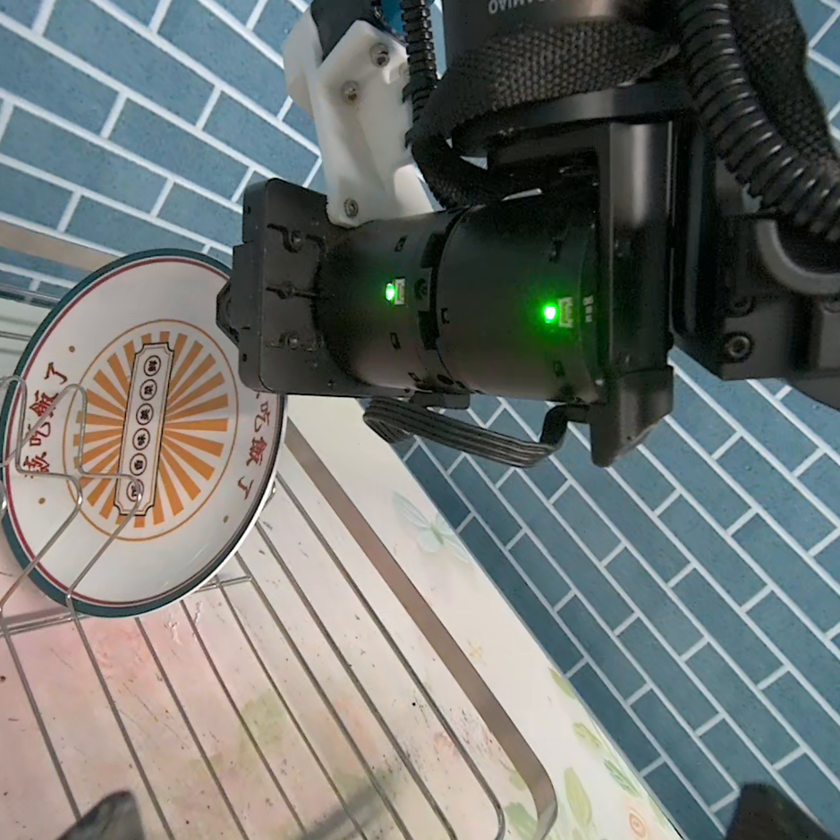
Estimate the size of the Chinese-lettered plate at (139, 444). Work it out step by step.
Physical span ≈ 17.8 cm
Edges: (140, 253), (140, 612)
Apparent span = 612 - 253 = 359 px
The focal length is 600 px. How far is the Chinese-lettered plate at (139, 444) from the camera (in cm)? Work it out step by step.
Distance = focal length * physical span / apparent span = 600 * 17.8 / 359 = 29.7 cm
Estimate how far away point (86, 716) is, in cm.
29.8
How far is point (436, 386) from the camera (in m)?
0.171
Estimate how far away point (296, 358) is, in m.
0.187
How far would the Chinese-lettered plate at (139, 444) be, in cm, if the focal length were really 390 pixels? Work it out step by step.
Distance = focal length * physical span / apparent span = 390 * 17.8 / 359 = 19.3 cm
